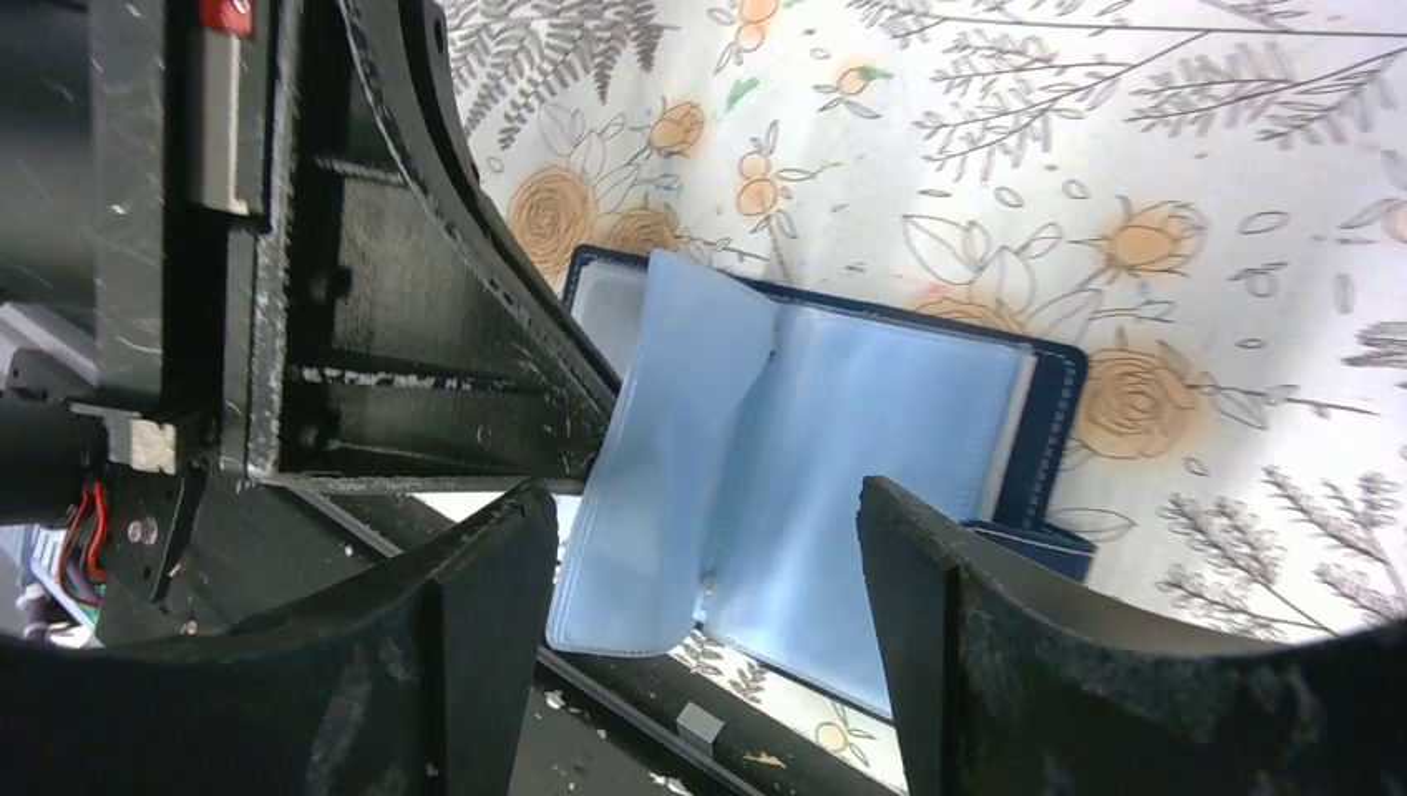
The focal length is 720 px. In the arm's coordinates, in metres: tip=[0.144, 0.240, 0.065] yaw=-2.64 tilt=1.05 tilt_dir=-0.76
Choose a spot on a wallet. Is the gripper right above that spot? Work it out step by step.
Wallet: at (798, 390)
Spot straight below the gripper: (789, 489)
Error right in the picture ~ 0.003 m
Error up in the picture ~ 0.026 m
Picture right, in the arm's axes = (cos(yaw), sin(yaw)) = (cos(-2.64), sin(-2.64)) = (-0.877, -0.481)
Picture up, in the arm's axes = (-sin(yaw), cos(yaw)) = (0.481, -0.877)
Move = error right * picture right + error up * picture up = 0.003 * (-0.877, -0.481) + 0.026 * (0.481, -0.877) = (0.010, -0.024) m
New position = tip + move = (0.144, 0.240) + (0.010, -0.024) = (0.154, 0.216) m
Length of the move = sqrt(0.010**2 + (-0.024)**2) = 0.026 m
Lined up (within 0.02 m)? 0.026 >= 0.02, so no
